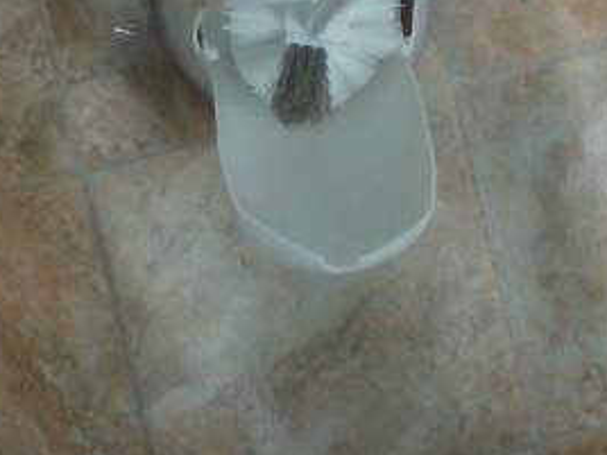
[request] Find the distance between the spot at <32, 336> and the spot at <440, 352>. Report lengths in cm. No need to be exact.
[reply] They're about 21 cm apart.
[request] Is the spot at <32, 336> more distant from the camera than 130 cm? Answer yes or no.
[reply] No.
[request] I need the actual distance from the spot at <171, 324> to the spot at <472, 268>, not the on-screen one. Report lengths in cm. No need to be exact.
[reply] Roughly 16 cm in a straight line.
